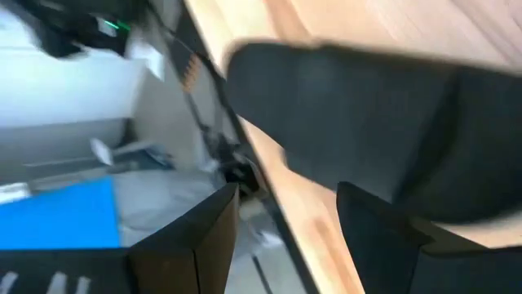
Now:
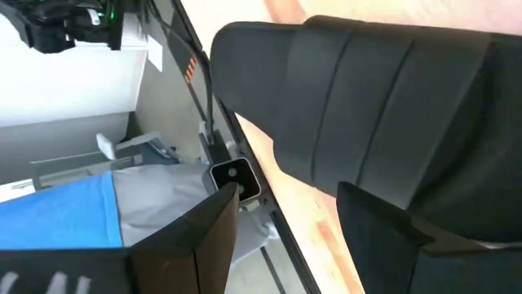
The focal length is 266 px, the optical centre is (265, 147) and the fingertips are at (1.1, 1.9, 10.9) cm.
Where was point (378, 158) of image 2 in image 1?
[368, 158]
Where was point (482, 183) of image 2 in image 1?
[451, 179]
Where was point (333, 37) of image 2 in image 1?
[336, 60]
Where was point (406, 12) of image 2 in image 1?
[388, 33]
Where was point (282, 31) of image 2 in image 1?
[293, 53]
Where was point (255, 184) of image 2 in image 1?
[256, 184]
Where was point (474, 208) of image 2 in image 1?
[445, 200]
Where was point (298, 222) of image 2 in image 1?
[298, 219]
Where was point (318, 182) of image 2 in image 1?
[318, 178]
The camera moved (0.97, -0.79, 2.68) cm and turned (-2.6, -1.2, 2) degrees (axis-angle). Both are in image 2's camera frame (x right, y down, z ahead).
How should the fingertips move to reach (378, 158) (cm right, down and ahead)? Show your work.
Match in image 1: (368, 158)
Lens distortion: small
With the camera's turn undone = (368, 158) rotated by (2.6, 1.2, -2) degrees = (375, 142)
Shift in y = 142 - 158 = -16 px
Pixels from centre = 142 - 147 = -5 px
Depth = (focal length × move down - pixels from centre × move ahead) / shift = (266 × (-0.79) - (-5) × 2.68) / (-16) = (-210.14 - (-13.4)) / (-16) = -196.74 / (-16) = 12.3 cm
Right of the camera = (x - centre x) × depth / focal length = (378 - 265) × 12.3 / 266 = 5.2 cm
Down from the camera = (y - centre y) × depth / focal length = (158 - 147) × 12.3 / 266 = 0.5 cm
From the fingertips = (right, down, depth) - fingertips = (5.2, 0.5, 12.3) - (1.1, 1.9, 10.9) = (4.1, -1.4, 1.4) cm
Between the fingers? no
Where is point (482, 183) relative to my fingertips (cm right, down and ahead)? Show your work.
Match in image 1: (451, 179)
Lens distortion: small
With the camera's turn undone = (451, 179) rotated by (2.6, 1.2, -2) degrees = (459, 161)
Shift in x = 459 - 482 = -23 px
Pixels from centre = 459 - 265 = 194 px
Depth = (focal length × move right - pixels from centre × move ahead) / shift = (266 × 0.97 - 194 × 2.68) / (-23) = (258.02 - 519.92) / (-23) = -261.9 / (-23) = 11.4 cm
Right of the camera = (x - centre x) × depth / focal length = (482 - 265) × 11.4 / 266 = 9.3 cm
Down from the camera = (y - centre y) × depth / focal length = (183 - 147) × 11.4 / 266 = 1.5 cm
From the fingertips = (right, down, depth) - fingertips = (9.3, 1.5, 11.4) - (1.1, 1.9, 10.9) = (8.2, -0.4, 0.5) cm
Between the fingers? no
